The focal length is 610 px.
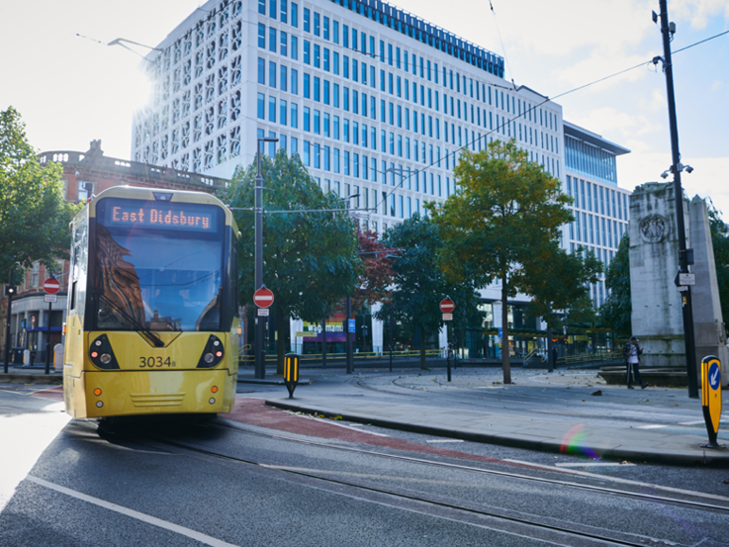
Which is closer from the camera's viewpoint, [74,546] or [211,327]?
[74,546]

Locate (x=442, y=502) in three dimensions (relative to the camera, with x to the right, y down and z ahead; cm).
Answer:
(65, 192, 514)

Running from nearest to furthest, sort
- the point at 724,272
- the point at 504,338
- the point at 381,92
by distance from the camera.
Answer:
the point at 504,338, the point at 724,272, the point at 381,92

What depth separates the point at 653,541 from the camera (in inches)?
164

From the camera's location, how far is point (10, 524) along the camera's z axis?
449cm

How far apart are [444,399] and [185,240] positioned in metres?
9.38

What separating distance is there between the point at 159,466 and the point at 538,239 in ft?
59.6

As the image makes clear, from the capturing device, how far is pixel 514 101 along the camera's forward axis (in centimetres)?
7605

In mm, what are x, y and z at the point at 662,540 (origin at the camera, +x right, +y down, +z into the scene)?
(2015, 1808, 4168)

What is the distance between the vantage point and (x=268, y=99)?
5169 cm

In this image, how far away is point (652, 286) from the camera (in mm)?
21030

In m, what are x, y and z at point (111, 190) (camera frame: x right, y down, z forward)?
(-3.51, -1.15, 8.42)

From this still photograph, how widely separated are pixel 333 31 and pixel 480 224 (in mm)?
40727

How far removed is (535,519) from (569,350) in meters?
57.2

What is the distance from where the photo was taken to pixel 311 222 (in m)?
27.5

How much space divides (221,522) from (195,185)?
140ft

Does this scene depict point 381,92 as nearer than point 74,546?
No

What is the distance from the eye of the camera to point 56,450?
757 centimetres

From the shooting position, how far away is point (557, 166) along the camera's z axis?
80212 millimetres

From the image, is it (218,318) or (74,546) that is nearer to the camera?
(74,546)

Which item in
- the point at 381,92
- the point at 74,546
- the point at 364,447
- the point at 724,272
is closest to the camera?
the point at 74,546

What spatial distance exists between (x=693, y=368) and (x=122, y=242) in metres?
13.8

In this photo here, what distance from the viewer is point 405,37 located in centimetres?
6317
